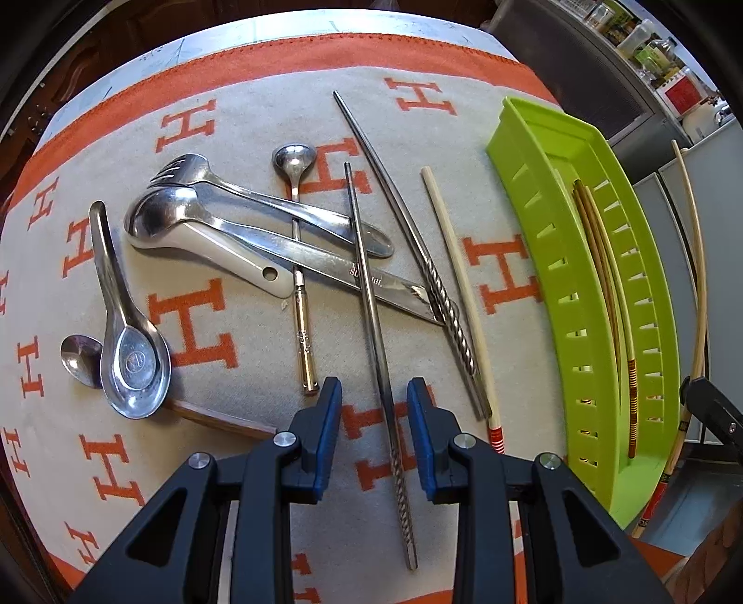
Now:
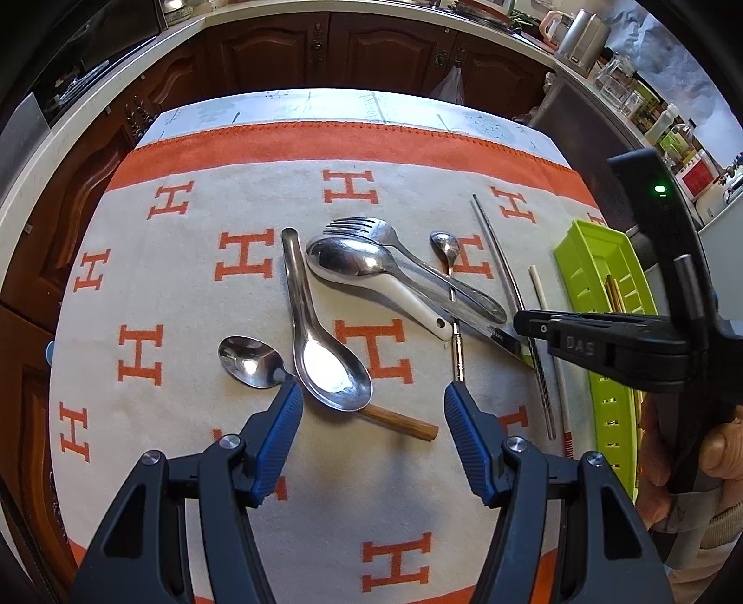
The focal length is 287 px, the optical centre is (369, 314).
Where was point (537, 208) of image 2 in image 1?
[460, 98]
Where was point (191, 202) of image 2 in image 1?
[54, 200]
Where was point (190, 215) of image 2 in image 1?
[52, 214]
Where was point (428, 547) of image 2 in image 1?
[307, 569]
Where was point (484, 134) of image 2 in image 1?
[390, 30]
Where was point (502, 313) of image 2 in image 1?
[384, 243]
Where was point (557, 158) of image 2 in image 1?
[499, 51]
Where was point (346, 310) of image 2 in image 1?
[159, 279]
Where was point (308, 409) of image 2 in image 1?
hidden
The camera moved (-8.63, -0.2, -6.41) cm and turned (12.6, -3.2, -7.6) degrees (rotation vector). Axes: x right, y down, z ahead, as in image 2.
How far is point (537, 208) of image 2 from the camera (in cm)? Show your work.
Match in image 1: (460, 98)
Lens distortion: too large to triangulate
Depth by eye ≈ 26.5 cm
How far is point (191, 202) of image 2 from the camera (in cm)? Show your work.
Match in image 1: (54, 200)
Lens distortion: too large to triangulate
Depth by eye ≈ 20.8 cm
